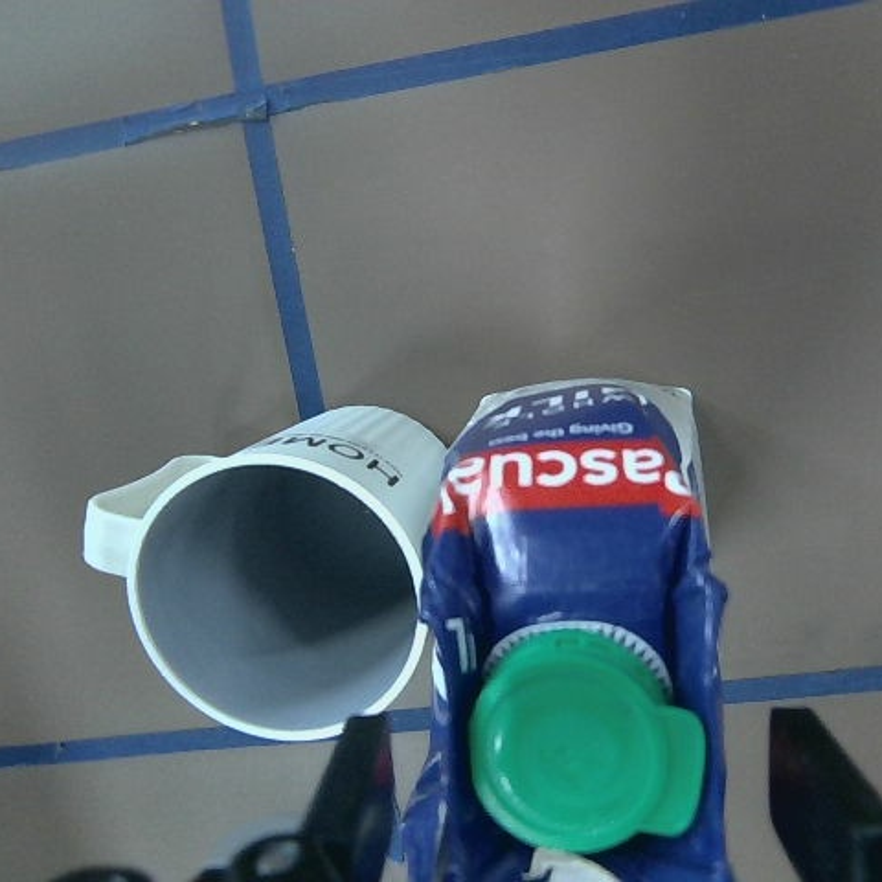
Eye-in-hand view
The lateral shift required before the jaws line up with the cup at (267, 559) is 10.1 cm left.
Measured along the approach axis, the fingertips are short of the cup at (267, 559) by 14.6 cm.
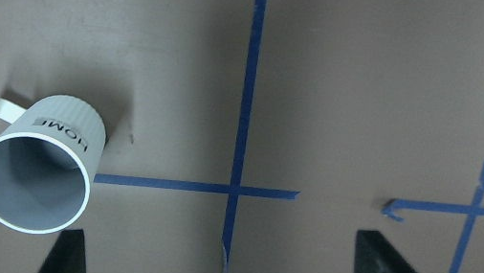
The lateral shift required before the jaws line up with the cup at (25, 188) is 13.4 cm left.
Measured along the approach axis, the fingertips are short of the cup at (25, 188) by 17.8 cm.
